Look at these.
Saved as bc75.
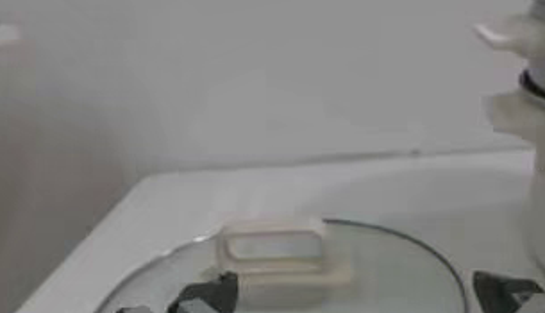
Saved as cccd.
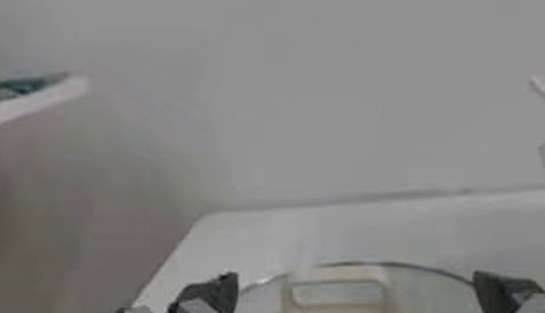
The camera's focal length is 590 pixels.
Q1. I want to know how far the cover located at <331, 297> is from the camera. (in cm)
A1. 47.7 cm

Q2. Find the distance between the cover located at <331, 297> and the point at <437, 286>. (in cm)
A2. 11.8 cm

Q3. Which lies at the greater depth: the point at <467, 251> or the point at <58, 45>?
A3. the point at <58, 45>

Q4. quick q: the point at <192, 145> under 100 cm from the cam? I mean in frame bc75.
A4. yes

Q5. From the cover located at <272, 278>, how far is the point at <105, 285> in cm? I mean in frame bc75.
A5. 16.8 cm

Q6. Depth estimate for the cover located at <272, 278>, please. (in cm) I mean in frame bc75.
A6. 44.4 cm

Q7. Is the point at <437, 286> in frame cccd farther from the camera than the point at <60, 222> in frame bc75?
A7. no

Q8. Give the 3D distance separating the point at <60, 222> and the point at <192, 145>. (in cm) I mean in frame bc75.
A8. 23.0 cm

